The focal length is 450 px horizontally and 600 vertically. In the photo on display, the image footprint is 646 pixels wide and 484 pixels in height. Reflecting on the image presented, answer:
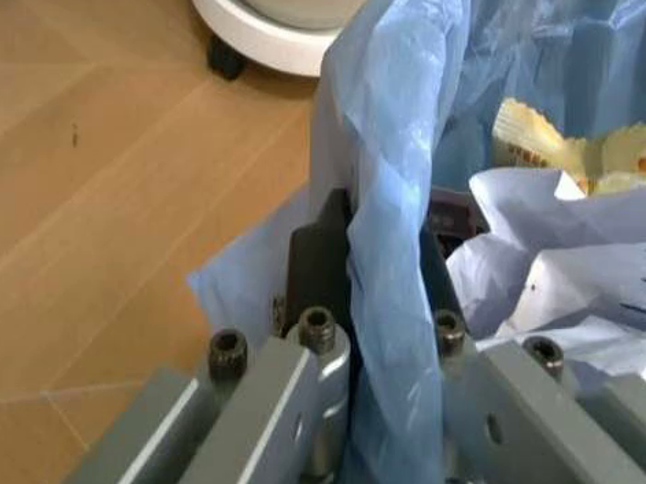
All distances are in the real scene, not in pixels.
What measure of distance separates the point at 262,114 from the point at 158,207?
19.7 centimetres

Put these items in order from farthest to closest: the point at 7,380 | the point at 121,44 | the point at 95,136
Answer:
the point at 121,44 → the point at 95,136 → the point at 7,380

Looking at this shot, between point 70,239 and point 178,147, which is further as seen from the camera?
point 178,147

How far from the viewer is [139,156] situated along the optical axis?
2.018ft

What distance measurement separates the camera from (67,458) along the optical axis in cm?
44.5

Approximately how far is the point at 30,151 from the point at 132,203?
0.511ft

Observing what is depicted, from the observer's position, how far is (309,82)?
73.2 cm

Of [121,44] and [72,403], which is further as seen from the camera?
[121,44]

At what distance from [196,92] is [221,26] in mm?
91

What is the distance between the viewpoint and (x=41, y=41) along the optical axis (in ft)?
2.24

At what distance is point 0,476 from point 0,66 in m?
0.46

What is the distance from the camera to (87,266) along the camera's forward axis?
533 mm

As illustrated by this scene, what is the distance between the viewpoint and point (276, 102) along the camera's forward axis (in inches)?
27.65

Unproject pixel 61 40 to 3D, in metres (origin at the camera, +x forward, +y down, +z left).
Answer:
(0.693, -0.241, 0.419)

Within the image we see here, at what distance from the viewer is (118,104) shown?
65.1cm

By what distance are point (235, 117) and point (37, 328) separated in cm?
33.7

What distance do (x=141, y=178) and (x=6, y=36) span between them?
318 millimetres

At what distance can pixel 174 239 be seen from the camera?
1.862ft

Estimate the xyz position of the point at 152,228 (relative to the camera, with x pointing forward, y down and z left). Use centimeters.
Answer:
(57.1, -1.4, 21.9)

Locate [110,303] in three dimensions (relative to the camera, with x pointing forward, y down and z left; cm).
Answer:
(51.8, 5.4, 24.8)

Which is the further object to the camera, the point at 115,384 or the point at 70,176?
the point at 70,176

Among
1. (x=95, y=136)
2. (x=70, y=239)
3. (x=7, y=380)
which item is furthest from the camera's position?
(x=95, y=136)

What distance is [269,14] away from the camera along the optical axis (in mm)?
616
